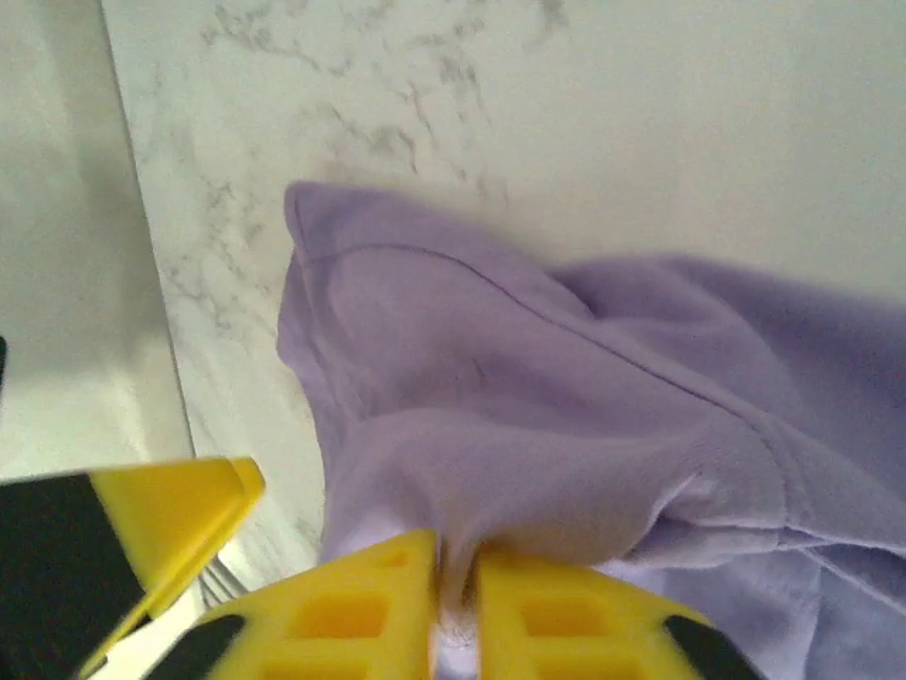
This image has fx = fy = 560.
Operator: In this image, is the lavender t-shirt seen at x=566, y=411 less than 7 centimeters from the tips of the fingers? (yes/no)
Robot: yes
